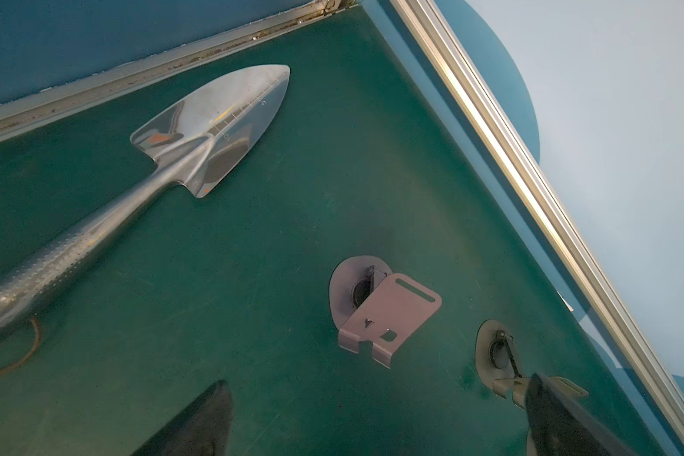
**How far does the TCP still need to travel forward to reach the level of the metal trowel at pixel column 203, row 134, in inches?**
7.6 inches.

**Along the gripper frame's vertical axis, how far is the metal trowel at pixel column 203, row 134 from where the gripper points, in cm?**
4.0 centimeters up.

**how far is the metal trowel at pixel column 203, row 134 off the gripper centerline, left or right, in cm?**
14.4 centimeters left.

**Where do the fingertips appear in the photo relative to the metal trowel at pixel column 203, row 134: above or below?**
Below.

